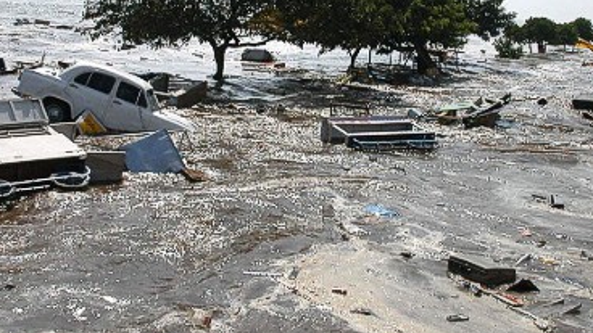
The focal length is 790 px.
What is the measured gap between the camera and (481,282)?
10.2 meters

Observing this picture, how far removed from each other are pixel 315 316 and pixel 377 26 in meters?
27.4

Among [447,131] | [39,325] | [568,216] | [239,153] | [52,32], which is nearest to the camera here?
[39,325]

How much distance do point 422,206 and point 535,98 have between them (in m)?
22.4

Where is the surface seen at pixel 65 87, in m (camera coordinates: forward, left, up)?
(19.29, 5.56, 1.91)

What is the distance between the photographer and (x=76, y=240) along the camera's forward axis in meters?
11.3

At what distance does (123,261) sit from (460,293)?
436 cm

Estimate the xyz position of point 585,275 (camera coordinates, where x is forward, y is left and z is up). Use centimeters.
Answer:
(1072, -394, -149)

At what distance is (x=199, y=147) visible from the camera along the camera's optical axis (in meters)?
19.0

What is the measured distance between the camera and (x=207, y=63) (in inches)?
1937

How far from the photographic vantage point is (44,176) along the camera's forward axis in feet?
44.6

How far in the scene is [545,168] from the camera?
62.0ft

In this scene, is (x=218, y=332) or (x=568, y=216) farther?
(x=568, y=216)

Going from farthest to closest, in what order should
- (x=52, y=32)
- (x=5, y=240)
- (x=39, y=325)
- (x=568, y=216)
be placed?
1. (x=52, y=32)
2. (x=568, y=216)
3. (x=5, y=240)
4. (x=39, y=325)

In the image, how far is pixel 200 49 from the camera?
63.8m

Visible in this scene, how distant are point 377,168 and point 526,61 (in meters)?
50.8

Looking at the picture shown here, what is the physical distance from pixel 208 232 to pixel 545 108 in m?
22.4

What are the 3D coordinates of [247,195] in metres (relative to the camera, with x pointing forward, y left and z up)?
(14.38, 0.88, -0.52)

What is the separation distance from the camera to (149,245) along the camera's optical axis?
36.9 feet

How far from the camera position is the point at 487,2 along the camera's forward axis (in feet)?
192

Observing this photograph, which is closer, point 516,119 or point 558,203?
point 558,203

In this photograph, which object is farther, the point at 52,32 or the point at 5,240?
the point at 52,32

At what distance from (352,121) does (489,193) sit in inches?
228
